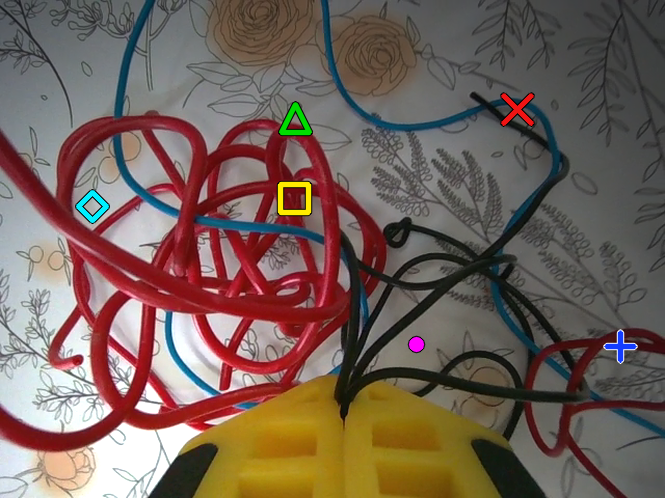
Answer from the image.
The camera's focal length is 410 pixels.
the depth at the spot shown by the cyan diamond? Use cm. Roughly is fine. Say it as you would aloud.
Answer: Fourteen centimetres.
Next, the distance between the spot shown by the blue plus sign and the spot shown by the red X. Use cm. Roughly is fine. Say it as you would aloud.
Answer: Seven centimetres.
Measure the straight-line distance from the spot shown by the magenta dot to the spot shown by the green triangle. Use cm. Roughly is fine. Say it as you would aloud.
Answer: Eight centimetres.
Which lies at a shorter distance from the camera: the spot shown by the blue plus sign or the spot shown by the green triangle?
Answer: The spot shown by the blue plus sign.
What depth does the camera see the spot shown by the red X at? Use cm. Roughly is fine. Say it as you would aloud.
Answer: Twelve centimetres.
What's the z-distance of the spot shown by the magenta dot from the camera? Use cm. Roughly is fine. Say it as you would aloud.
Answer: Eleven centimetres.
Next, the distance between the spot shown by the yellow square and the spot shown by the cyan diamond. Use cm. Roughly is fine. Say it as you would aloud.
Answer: Seven centimetres.
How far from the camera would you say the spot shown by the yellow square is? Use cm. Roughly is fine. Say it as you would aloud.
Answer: Twelve centimetres.
